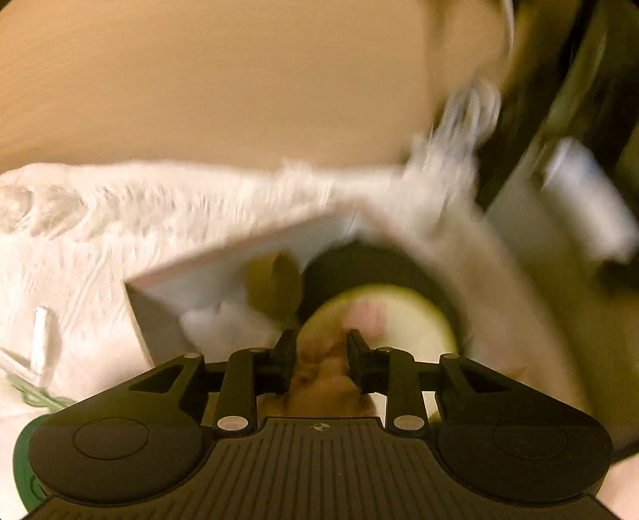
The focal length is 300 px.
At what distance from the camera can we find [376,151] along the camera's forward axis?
0.289m

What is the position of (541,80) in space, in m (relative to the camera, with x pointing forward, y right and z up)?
(0.213, 0.245, 0.209)

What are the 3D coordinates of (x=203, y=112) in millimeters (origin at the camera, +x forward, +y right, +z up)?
(192, -88, 118)

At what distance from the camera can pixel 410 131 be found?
0.283m

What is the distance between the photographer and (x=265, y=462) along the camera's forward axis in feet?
0.165

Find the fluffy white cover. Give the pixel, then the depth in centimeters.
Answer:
[100,224], 17.3 centimeters

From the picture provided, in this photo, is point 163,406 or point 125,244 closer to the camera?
point 163,406

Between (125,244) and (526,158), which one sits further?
(526,158)

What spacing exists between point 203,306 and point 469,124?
0.296 meters

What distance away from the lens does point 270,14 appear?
0.152 meters

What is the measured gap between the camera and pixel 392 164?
1.011ft

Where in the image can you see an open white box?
(254, 252)

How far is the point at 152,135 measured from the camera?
18.6 centimetres

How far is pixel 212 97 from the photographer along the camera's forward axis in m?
0.186

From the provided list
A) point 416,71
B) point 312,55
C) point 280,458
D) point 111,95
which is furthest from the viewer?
point 416,71

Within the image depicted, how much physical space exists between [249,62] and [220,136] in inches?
2.55

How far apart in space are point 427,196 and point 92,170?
12.73 inches

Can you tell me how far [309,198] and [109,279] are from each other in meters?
0.182

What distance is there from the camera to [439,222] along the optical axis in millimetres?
331
